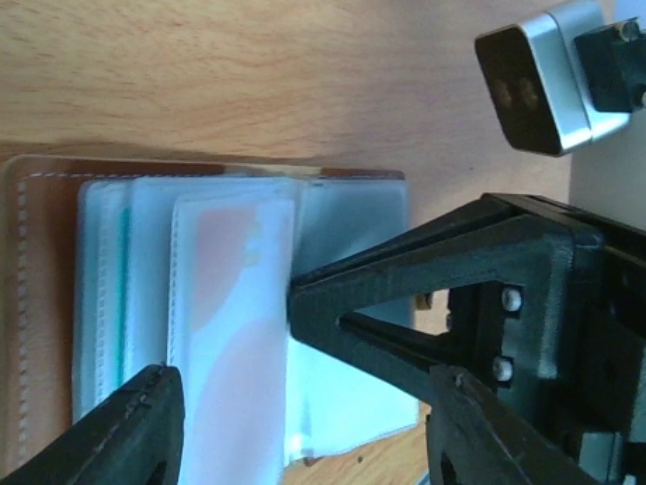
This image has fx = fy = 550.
What distance is there between the surface at (165, 361) and the surface at (347, 284)? (in cm) Reply in plain English.
A straight line from the surface at (165, 361) to the surface at (347, 284) would be 5.7 centimetres long.
What depth would a depth sensor at the camera report for the surface at (136, 349)? (in cm) Reply in plain English.
The depth of the surface at (136, 349) is 11.8 centimetres.
what is distance of the surface at (402, 134) to the camera
(in cm) Reply in plain English.
From the look of it, the surface at (402, 134) is 23.2 centimetres from the camera.
what is distance of the surface at (208, 207) to the camera
(in cm) Reply in plain English.
The depth of the surface at (208, 207) is 12.9 centimetres.
how far away is the surface at (165, 361) from the camera in this shot
(in cm) Reply in plain English.
The z-distance from the camera to the surface at (165, 361) is 12.3 centimetres.
What's the camera depth reading for the surface at (284, 457)? (in cm) Reply in plain English.
The distance between the lens and the surface at (284, 457) is 17.6 centimetres.
The surface at (371, 26) vs the surface at (347, 284): is the first one nearer the camera?
no
Judging from the image, how far is the surface at (371, 26) from the surface at (284, 457)? (in cm) Reply in plain English.
A string stretched from the surface at (371, 26) to the surface at (284, 457) would measure 15.3 centimetres.
